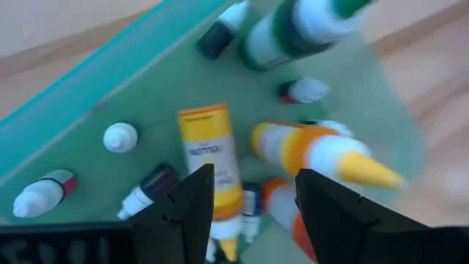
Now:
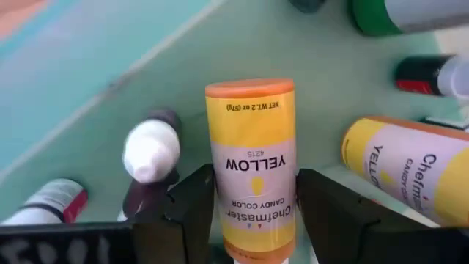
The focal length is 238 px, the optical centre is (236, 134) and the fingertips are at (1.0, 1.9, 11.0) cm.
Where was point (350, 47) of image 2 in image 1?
[245, 78]
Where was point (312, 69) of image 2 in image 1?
[224, 92]
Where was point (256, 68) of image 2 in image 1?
[188, 94]
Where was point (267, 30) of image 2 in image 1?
[192, 72]
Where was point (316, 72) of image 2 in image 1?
[227, 94]
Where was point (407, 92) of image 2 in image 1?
[287, 103]
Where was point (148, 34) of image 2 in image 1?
[117, 77]
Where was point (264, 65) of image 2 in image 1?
[193, 92]
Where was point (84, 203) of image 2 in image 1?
[75, 184]
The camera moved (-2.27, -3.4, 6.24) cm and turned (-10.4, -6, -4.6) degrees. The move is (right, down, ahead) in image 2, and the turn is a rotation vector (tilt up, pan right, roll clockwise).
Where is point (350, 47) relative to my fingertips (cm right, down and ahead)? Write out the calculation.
Match in image 1: (245, 78)
Lens distortion: small
Corrected for the turn = (245, 78) rotated by (10.4, 6, 4.6) degrees = (278, 31)
Shift in x = 278 - 350 = -72 px
Pixels from centre = 278 - 236 = 42 px
Depth = (focal length * move right - pixels from centre * move ahead) / shift = (238 * (-2.27) - 42 * 6.24) / (-72) = (-540.26 - 262.08) / (-72) = -802.34 / (-72) = 11.1 cm
Right of the camera = (x - centre x) * depth / focal length = (350 - 236) * 11.1 / 238 = 5.3 cm
Down from the camera = (y - centre y) * depth / focal length = (47 - 134) * 11.1 / 238 = -4.1 cm
Offset = (right, down, depth) - fingertips = (5.3, -4.1, 11.1) - (1.0, 1.9, 11.0) = (4.3, -6.0, 0.1) cm
Between the fingers? no
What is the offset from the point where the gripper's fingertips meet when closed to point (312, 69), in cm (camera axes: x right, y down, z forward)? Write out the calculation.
Match in image 1: (224, 92)
Lens distortion: small
Corrected for the turn = (224, 92) rotated by (10.4, 6, 4.6) degrees = (254, 46)
Shift in x = 254 - 312 = -58 px
Pixels from centre = 254 - 236 = 18 px
Depth = (focal length * move right - pixels from centre * move ahead) / shift = (238 * (-2.27) - 18 * 6.24) / (-58) = (-540.26 - 112.32) / (-58) = -652.58 / (-58) = 11.3 cm
Right of the camera = (x - centre x) * depth / focal length = (312 - 236) * 11.3 / 238 = 3.6 cm
Down from the camera = (y - centre y) * depth / focal length = (69 - 134) * 11.3 / 238 = -3.1 cm
Offset = (right, down, depth) - fingertips = (3.6, -3.1, 11.3) - (1.0, 1.9, 11.0) = (2.6, -5.0, 0.3) cm
Between the fingers? no
